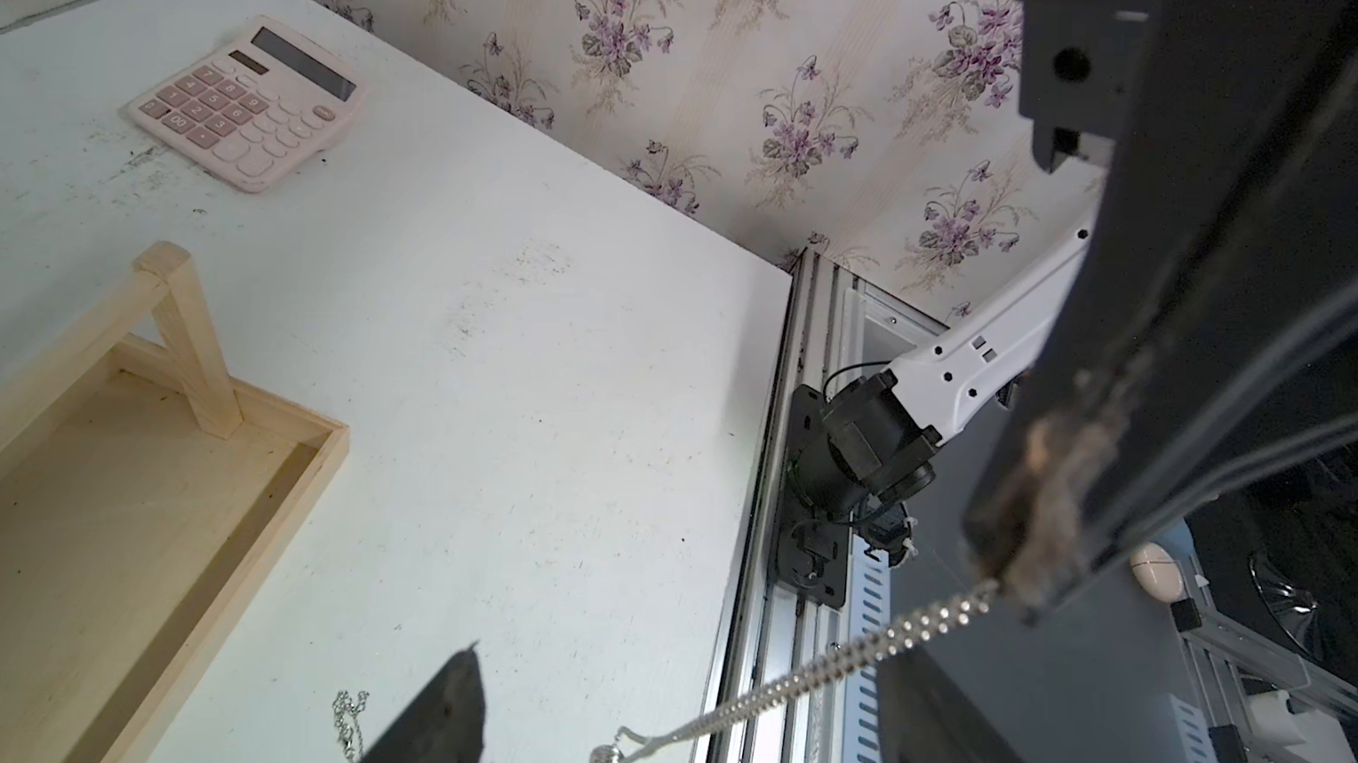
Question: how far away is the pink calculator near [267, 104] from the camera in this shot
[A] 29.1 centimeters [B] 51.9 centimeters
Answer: B

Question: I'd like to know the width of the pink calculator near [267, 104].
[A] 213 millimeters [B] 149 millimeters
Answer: B

